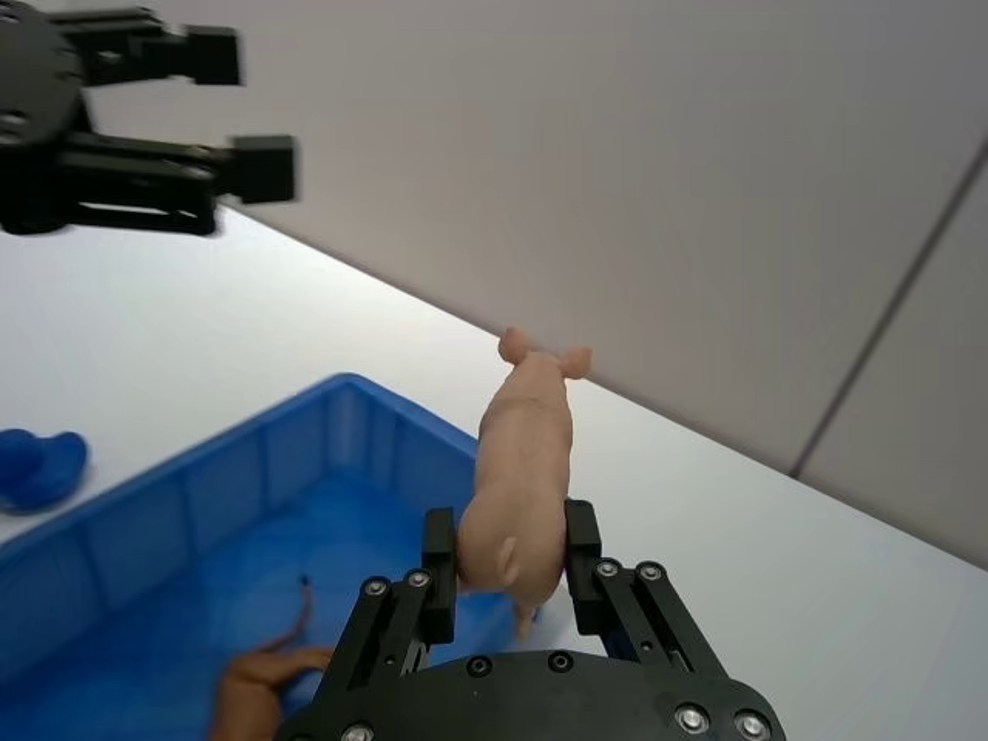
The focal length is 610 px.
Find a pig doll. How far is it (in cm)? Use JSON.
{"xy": [513, 525], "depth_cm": 15.8}
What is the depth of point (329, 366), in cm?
50.9
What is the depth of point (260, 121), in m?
0.67
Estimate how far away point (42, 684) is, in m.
0.26
